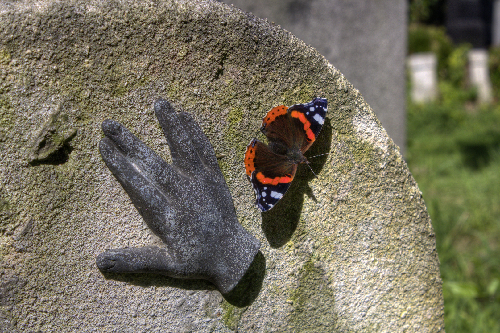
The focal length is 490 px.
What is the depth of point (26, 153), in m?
0.218
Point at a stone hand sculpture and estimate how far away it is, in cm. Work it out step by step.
Position in the image: (178, 205)
Opposite edges: (115, 121), (222, 292)
Size in the image = √((222 − 115)² + (292 − 121)²) = 202 px
Real size ≈ 9.5 cm
Distance = focal length × real size / size in the image = 490 × 9.5 / 202 = 23.0 cm
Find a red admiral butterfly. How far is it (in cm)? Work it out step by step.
Position in the image: (282, 149)
Opposite edges: (255, 203), (317, 97)
Size in the image = √((317 − 255)² + (203 − 97)²) = 123 px
Real size ≈ 6.0 cm
Distance = focal length × real size / size in the image = 490 × 6.0 / 123 = 23.9 cm
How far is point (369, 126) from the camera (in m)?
0.261
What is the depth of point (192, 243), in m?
0.230
